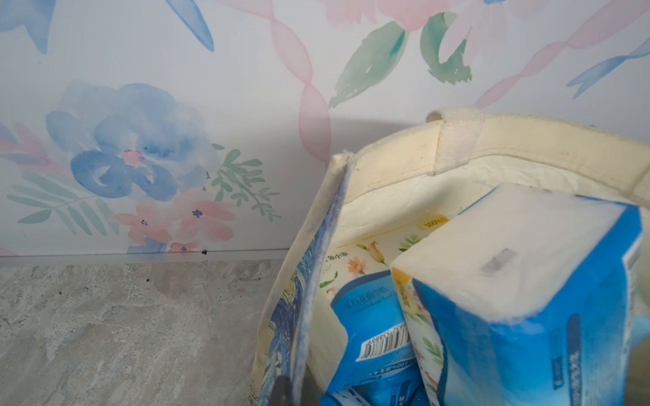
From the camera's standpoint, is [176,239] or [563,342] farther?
[176,239]

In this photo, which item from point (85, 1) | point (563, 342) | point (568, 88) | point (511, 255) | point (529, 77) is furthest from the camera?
point (568, 88)

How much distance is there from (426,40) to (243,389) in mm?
378

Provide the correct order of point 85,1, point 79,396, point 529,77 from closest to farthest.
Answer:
point 85,1 → point 79,396 → point 529,77

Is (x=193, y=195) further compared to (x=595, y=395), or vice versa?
(x=193, y=195)

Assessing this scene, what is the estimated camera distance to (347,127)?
34.1 cm

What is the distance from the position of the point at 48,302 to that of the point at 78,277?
0.037 meters

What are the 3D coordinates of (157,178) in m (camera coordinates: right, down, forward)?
(-0.189, -0.026, 0.316)

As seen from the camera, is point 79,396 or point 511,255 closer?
point 511,255

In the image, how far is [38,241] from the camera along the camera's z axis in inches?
12.81

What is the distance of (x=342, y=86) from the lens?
12.08 inches

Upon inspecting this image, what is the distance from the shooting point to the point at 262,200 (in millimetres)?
378

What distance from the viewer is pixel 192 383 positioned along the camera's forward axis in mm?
289

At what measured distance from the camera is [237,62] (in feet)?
0.865

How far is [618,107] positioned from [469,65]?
0.248 meters

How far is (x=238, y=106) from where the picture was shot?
290mm

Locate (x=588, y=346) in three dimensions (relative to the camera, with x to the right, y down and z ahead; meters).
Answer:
(0.095, 0.049, 0.115)

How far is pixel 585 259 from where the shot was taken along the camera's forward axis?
12.0 centimetres

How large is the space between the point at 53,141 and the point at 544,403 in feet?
1.283

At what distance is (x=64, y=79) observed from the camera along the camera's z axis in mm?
233

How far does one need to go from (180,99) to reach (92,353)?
0.864 ft

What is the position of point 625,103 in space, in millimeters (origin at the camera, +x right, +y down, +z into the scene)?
(377, -117, 426)

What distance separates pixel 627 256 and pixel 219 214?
1.170 ft
